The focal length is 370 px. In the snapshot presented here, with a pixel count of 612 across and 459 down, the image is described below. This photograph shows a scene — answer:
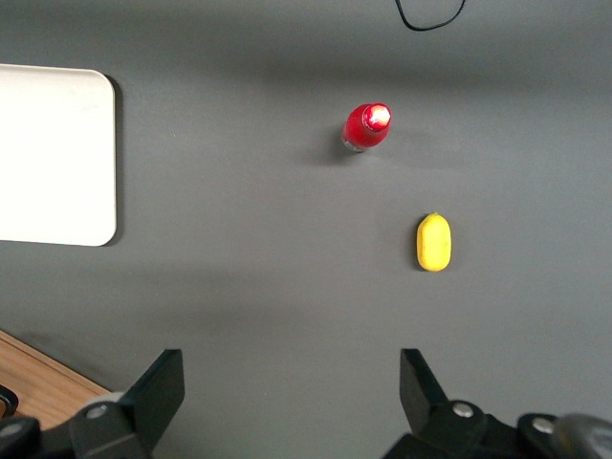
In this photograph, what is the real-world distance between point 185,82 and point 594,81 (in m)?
0.610

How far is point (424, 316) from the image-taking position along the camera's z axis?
59.9 cm

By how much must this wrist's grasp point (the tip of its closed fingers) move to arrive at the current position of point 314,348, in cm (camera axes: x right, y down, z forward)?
(1.6, 14.3, 45.4)

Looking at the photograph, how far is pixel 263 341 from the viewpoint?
1.994ft

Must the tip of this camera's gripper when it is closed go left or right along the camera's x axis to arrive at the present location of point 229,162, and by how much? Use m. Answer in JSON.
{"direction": "left", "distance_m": 0.114}

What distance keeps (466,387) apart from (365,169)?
0.403 m

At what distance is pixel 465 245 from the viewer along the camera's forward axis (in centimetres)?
58.1

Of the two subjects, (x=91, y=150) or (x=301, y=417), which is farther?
(x=301, y=417)

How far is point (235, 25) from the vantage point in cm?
53.7

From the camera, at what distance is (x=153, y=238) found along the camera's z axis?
23.04 inches

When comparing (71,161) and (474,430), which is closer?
(474,430)

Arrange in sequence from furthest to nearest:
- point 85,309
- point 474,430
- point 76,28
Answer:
point 85,309 → point 76,28 → point 474,430

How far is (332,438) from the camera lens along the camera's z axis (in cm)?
63.2

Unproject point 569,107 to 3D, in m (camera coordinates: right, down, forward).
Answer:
(0.390, -0.184, 0.549)

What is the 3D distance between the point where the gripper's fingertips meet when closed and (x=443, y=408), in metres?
0.074

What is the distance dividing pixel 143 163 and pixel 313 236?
0.286 m

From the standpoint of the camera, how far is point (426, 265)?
54.7 cm

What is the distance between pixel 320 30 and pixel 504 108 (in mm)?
298

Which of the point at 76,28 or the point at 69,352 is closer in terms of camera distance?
the point at 76,28

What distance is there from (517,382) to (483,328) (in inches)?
4.54

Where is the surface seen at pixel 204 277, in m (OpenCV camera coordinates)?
(-0.171, 0.077, 0.594)

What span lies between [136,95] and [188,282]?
300mm

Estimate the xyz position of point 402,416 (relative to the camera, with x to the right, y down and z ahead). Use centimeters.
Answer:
(15.6, 31.9, 62.5)

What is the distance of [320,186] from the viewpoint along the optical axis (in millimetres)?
570

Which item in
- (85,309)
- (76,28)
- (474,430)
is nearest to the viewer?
(474,430)

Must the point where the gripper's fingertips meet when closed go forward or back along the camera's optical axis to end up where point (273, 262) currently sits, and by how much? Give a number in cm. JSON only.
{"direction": "forward", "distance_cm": 43.3}

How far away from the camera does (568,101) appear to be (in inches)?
21.59
